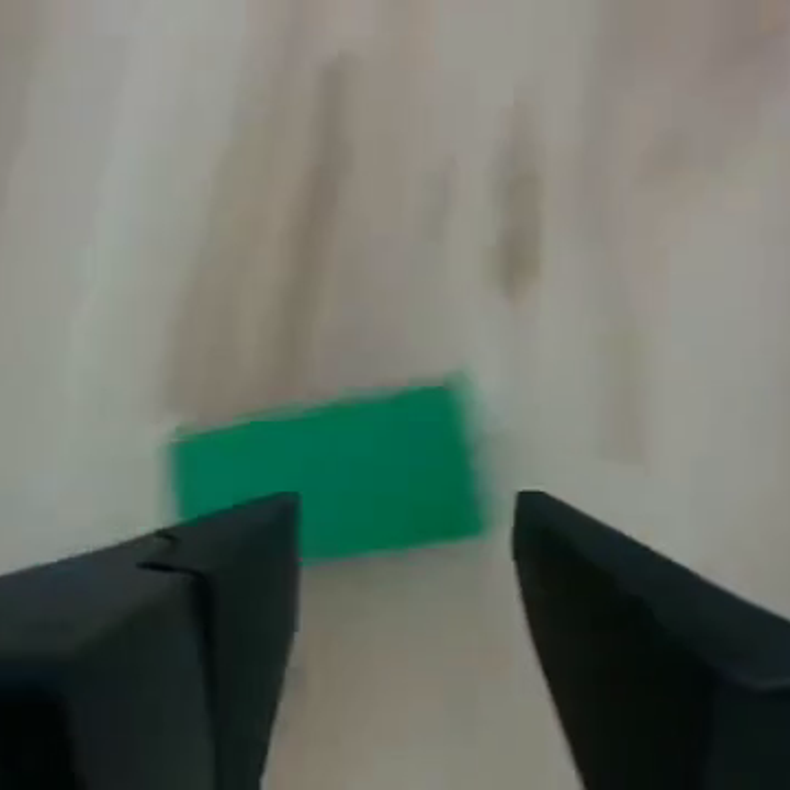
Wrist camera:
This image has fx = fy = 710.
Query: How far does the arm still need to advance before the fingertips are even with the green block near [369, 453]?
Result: Around 29 mm forward.
